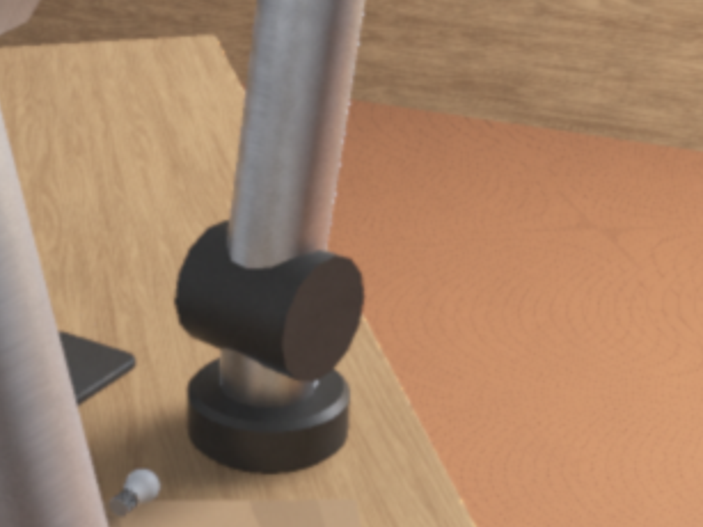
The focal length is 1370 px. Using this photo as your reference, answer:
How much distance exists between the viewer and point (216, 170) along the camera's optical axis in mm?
1246

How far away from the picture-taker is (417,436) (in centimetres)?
83.9

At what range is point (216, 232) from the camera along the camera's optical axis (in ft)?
2.597

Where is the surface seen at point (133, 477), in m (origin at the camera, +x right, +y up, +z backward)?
(-0.120, -0.119, -0.748)

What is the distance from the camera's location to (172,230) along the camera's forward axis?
3.669 ft

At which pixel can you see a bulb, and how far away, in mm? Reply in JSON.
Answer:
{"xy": [136, 491], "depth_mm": 741}

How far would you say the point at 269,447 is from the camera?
78.0 cm

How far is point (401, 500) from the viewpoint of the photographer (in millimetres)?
774

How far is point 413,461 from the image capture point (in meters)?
0.812

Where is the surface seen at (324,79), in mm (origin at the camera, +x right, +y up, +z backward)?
(-15, 97, -737)

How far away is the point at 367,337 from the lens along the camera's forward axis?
37.60 inches
